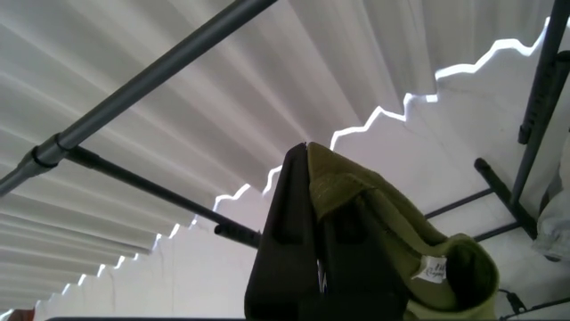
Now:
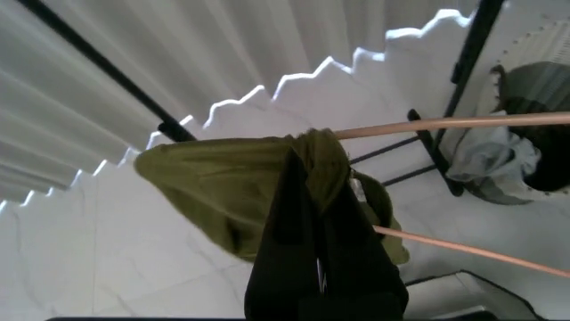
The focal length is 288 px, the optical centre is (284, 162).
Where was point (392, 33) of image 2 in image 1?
[442, 72]
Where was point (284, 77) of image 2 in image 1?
[335, 133]
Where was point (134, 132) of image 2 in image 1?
[200, 198]
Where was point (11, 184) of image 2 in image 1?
[105, 252]
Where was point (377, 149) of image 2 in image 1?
[443, 204]
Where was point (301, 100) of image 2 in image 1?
[354, 155]
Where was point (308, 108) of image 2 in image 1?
[362, 163]
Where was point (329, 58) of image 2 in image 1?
[379, 108]
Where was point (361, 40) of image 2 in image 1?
[409, 86]
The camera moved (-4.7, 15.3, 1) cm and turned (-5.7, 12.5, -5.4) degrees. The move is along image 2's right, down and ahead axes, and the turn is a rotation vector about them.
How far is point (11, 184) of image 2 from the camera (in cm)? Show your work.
In image 1: (105, 252)
Lens distortion: small
Without the rotation = (105, 252) rotated by (5.7, -12.5, 5.4) degrees = (1, 212)
Shift in y = 212 − 184 = 28 px
Pixels from centre = 212 − 162 = 50 px
Depth = (focal length × move down − pixels from centre × move ahead) ÷ shift = (288 × 15.3 − 50 × 1) ÷ 28 = (4406.4 − 50) ÷ 28 = 4356.4 ÷ 28 = 155.6 cm
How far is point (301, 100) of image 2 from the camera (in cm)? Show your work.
In image 1: (354, 155)
Lens distortion: small
Without the rotation = (354, 155) rotated by (5.7, -12.5, 5.4) degrees = (292, 130)
Shift in y = 130 − 100 = 30 px
Pixels from centre = 130 − 162 = -32 px
Depth = (focal length × move down − pixels from centre × move ahead) ÷ shift = (288 × 15.3 − (-32) × 1) ÷ 30 = (4406.4 − (-32)) ÷ 30 = 4438.4 ÷ 30 = 147.9 cm
